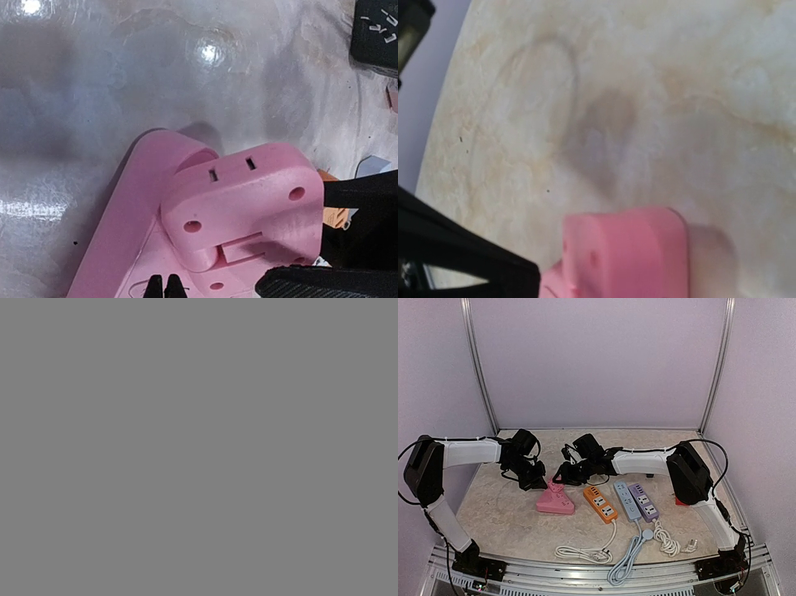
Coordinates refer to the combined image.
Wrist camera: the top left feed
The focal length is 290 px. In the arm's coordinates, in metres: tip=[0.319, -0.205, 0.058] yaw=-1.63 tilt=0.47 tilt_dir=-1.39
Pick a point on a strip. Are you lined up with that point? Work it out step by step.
Strip: pixel (118, 273)
Where the gripper would land: (148, 263)
Offset right in the picture: about -0.011 m
Offset up in the picture: about -0.005 m
Picture right, in the arm's axes = (cos(yaw), sin(yaw)) = (cos(-1.63), sin(-1.63)) = (-0.059, -0.998)
Picture up, in the arm's axes = (-sin(yaw), cos(yaw)) = (0.998, -0.059)
Move = offset right * picture right + offset up * picture up = -0.011 * (-0.059, -0.998) + (-0.005) * (0.998, -0.059) = (-0.004, 0.011) m
New position = tip + move = (0.319, -0.205) + (-0.004, 0.011) = (0.315, -0.194) m
Length of the move = sqrt((-0.004)^2 + 0.011^2) = 0.012 m
Lined up (within 0.02 m)? 0.012 < 0.02, so yes
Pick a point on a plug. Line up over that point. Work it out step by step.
Plug: pixel (241, 208)
Where the gripper would land: (148, 263)
Offset right in the picture: about 0.025 m
Offset up in the picture: about 0.029 m
Picture right, in the arm's axes = (cos(yaw), sin(yaw)) = (cos(-1.63), sin(-1.63)) = (-0.059, -0.998)
Picture up, in the arm's axes = (-sin(yaw), cos(yaw)) = (0.998, -0.059)
Move = offset right * picture right + offset up * picture up = 0.025 * (-0.059, -0.998) + 0.029 * (0.998, -0.059) = (0.027, -0.027) m
New position = tip + move = (0.319, -0.205) + (0.027, -0.027) = (0.346, -0.232) m
Length of the move = sqrt(0.027^2 + (-0.027)^2) = 0.038 m
Lined up before the move (within 0.02 m)? 0.038 >= 0.02, so no
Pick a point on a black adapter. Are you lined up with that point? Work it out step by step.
Black adapter: pixel (386, 31)
Where the gripper would land: (148, 263)
Offset right in the picture: about 0.188 m
Offset up in the picture: about 0.100 m
Picture right, in the arm's axes = (cos(yaw), sin(yaw)) = (cos(-1.63), sin(-1.63)) = (-0.059, -0.998)
Picture up, in the arm's axes = (-sin(yaw), cos(yaw)) = (0.998, -0.059)
Move = offset right * picture right + offset up * picture up = 0.188 * (-0.059, -0.998) + 0.100 * (0.998, -0.059) = (0.089, -0.194) m
New position = tip + move = (0.319, -0.205) + (0.089, -0.194) = (0.408, -0.399) m
Length of the move = sqrt(0.089^2 + (-0.194)^2) = 0.213 m
Lined up (within 0.02 m)? 0.213 >= 0.02, so no
